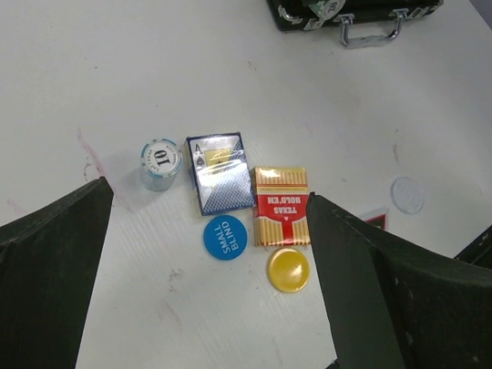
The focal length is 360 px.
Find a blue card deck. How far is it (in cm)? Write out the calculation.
Location: (220, 172)
Edge pixels: (213, 135), (228, 210)
Span in pixels = sqrt((228 - 213)^2 + (210 - 135)^2) = 76 px
Real span: about 8.8 cm
Distance from the camera = focal length * real span / span in pixels = 360 * 8.8 / 76 = 41.7 cm
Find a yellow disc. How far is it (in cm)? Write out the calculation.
Location: (288, 270)
Edge pixels: (288, 248), (288, 292)
Span in pixels = 292 - 248 = 44 px
Real span: about 4.9 cm
Distance from the camera = focal length * real span / span in pixels = 360 * 4.9 / 44 = 40.1 cm
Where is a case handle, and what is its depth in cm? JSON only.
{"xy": [371, 30], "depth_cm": 55.8}
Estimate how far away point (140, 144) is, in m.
0.413
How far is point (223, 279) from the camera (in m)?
0.389
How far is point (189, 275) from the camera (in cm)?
38.1
